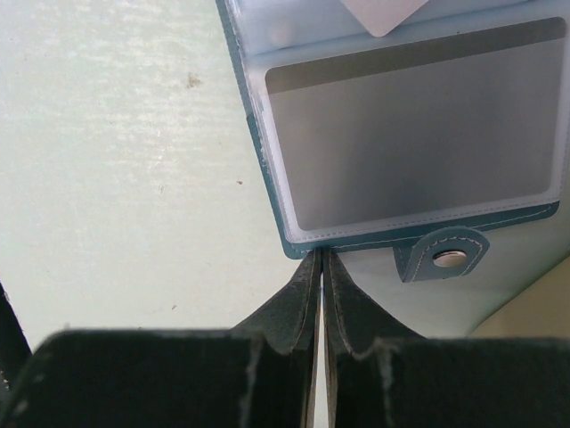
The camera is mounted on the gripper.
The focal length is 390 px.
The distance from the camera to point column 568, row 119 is 11 cm.
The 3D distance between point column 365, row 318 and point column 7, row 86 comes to 13 cm.
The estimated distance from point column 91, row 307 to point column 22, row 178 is 6 cm.
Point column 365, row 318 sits 8 cm from the camera.
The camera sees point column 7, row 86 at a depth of 13 cm.
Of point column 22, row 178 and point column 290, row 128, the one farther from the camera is point column 22, row 178.
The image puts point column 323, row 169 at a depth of 12 cm.
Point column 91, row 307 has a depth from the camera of 17 cm.
